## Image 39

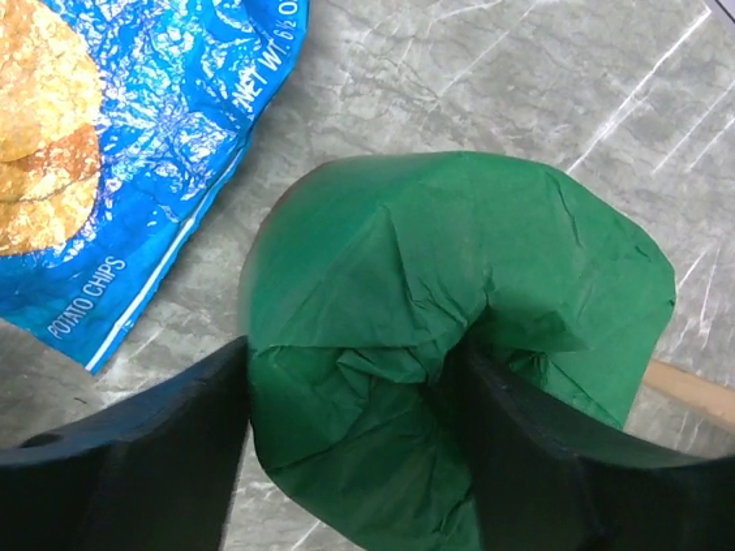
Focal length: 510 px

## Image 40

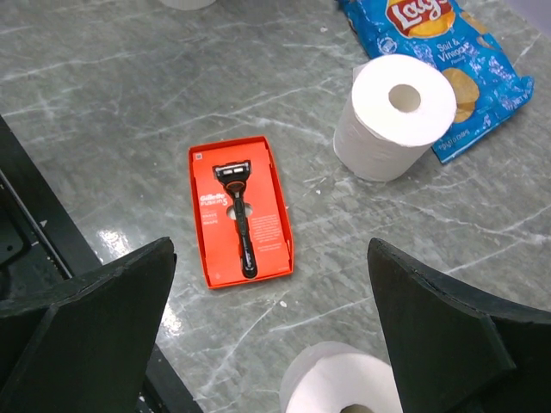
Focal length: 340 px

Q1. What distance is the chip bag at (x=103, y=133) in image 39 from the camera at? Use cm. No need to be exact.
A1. 16

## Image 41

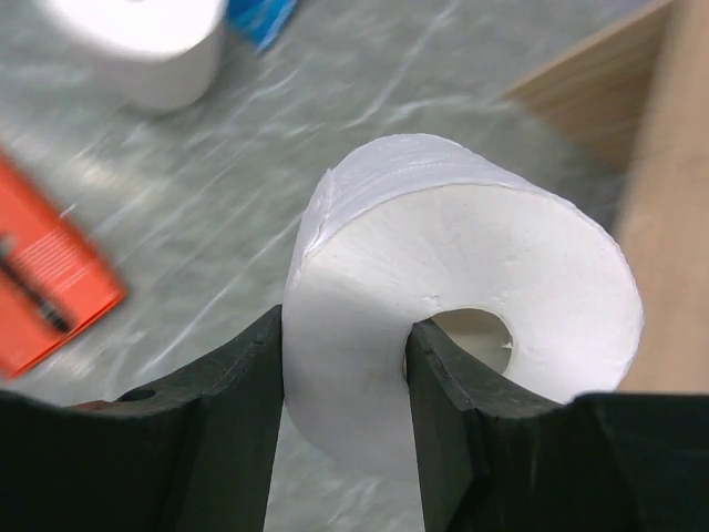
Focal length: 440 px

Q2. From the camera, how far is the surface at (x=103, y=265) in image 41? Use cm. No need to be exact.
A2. 34

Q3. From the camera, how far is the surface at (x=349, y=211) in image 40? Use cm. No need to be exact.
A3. 42

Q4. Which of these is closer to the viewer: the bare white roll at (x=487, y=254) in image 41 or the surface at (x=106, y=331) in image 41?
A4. bare white roll at (x=487, y=254) in image 41

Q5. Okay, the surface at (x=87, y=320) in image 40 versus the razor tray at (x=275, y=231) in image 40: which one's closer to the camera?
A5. surface at (x=87, y=320) in image 40

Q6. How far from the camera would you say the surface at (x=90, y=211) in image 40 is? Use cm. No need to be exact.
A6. 40

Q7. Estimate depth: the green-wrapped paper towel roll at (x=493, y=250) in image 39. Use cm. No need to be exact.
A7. 12

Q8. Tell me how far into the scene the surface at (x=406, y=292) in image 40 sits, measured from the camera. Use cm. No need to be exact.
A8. 10

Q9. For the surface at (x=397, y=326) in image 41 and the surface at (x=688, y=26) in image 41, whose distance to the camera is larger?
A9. surface at (x=688, y=26) in image 41

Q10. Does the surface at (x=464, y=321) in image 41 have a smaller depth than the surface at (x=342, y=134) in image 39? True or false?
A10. true

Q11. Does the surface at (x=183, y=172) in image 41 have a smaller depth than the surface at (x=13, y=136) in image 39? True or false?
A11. false

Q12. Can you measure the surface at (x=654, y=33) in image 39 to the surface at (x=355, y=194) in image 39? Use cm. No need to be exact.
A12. 22

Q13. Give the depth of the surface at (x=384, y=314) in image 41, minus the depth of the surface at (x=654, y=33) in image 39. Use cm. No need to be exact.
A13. -14

